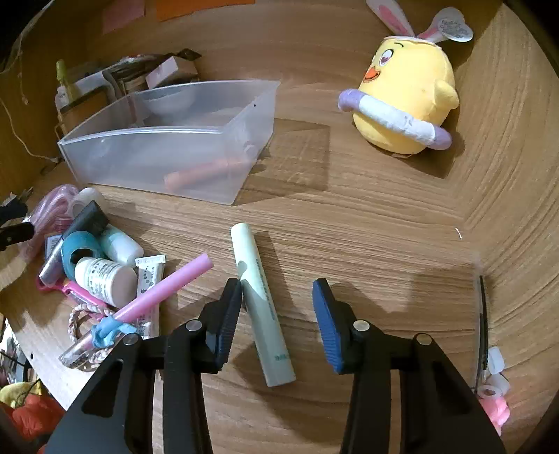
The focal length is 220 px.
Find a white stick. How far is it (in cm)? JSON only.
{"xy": [274, 360], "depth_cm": 9.5}
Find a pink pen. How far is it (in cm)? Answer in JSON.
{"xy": [166, 286], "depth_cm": 10.4}
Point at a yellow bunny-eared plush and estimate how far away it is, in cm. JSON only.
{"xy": [410, 74], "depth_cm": 15.4}
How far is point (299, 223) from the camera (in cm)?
17.3
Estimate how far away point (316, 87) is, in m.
0.317
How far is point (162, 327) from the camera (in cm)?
11.6
